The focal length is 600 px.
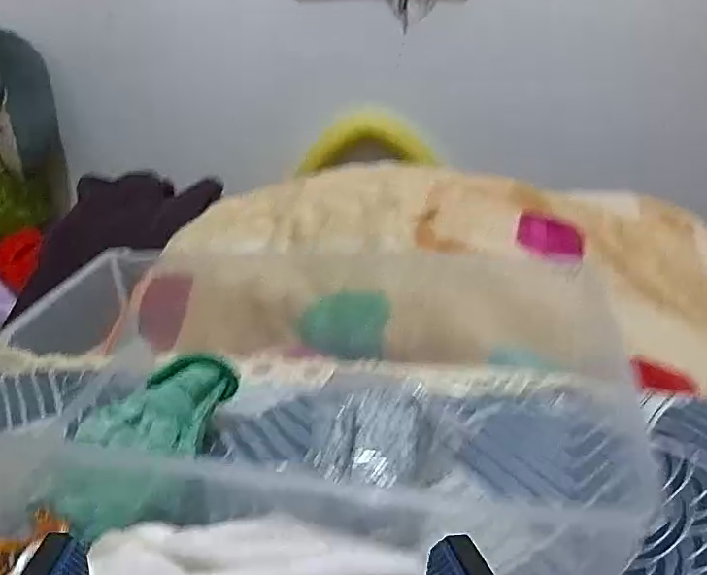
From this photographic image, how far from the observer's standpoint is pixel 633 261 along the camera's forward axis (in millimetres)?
669

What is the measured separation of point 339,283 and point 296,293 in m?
0.02

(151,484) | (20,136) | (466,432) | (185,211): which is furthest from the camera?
(20,136)

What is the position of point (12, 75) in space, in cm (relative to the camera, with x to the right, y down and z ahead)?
(-91.3, -64.4, 142.6)

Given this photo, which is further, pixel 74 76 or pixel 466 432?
pixel 74 76

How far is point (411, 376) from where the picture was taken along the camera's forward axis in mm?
304

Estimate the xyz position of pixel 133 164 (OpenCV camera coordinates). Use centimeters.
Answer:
(-62.0, -37.4, 164.4)

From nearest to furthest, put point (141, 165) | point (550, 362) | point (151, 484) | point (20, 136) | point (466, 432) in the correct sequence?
1. point (151, 484)
2. point (466, 432)
3. point (550, 362)
4. point (20, 136)
5. point (141, 165)

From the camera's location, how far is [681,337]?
0.57 metres

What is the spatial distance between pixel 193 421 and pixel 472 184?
59.2cm

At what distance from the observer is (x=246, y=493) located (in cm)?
14.8

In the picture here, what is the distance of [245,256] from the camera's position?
0.30 m

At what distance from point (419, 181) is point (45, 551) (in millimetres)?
716

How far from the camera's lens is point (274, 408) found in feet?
0.96

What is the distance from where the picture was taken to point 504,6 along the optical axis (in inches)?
50.42

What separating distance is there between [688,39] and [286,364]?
1402 millimetres

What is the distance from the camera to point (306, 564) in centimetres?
11.7

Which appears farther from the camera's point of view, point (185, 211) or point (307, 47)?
point (307, 47)

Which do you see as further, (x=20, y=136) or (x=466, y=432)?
(x=20, y=136)

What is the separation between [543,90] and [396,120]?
14.70 inches

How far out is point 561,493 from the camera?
0.739ft

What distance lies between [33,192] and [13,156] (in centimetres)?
15.3

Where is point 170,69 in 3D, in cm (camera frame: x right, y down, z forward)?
(-46.3, -60.4, 149.7)
